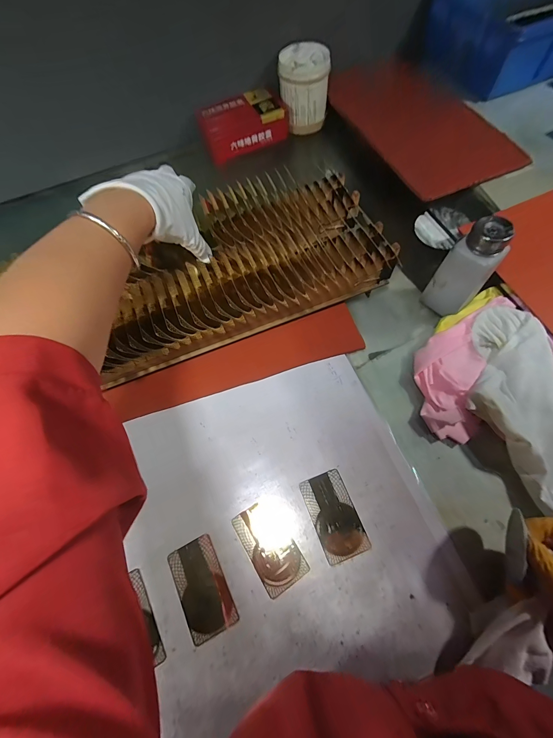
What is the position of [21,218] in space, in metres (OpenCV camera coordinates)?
(-0.548, -0.324, 0.648)

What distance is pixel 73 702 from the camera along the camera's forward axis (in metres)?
0.098

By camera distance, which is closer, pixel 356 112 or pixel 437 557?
pixel 437 557

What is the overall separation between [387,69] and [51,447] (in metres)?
0.981

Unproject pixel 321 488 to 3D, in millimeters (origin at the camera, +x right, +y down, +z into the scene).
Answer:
(52, 136, 342)

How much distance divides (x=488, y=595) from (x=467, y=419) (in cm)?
17.7

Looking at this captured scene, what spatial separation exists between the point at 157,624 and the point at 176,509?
10.6 centimetres

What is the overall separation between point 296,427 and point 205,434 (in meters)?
0.114

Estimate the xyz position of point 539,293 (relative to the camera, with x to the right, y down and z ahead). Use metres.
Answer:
(0.483, -0.140, 0.553)

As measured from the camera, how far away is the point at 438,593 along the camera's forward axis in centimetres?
29.8

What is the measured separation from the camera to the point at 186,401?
39.0 centimetres

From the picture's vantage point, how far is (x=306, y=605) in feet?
0.990

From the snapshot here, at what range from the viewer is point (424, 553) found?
31.2 centimetres

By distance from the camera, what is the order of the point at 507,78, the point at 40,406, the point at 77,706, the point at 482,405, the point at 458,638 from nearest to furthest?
1. the point at 77,706
2. the point at 40,406
3. the point at 458,638
4. the point at 482,405
5. the point at 507,78

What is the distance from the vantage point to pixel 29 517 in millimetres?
116

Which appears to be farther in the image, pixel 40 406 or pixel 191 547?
pixel 191 547

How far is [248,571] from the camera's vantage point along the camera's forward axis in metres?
0.316

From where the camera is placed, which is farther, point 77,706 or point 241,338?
point 241,338

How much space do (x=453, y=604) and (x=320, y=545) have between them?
0.446ft

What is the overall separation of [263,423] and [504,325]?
321 millimetres

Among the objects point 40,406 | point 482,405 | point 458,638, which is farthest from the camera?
point 482,405

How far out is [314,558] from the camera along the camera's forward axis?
317mm

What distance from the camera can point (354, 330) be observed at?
42.2cm
